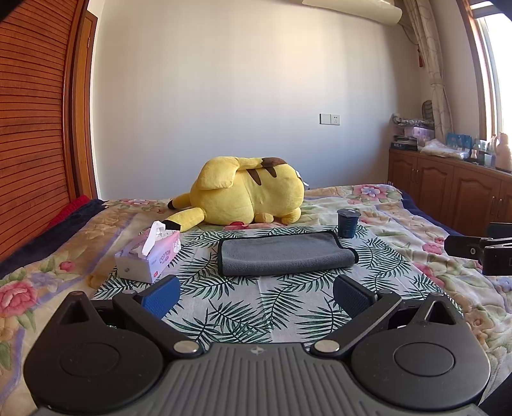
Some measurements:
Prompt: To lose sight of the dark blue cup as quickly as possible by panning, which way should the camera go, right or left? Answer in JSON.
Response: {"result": "left"}

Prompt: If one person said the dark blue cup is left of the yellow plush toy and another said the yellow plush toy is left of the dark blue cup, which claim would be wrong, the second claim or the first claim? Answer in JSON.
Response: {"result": "the first claim"}

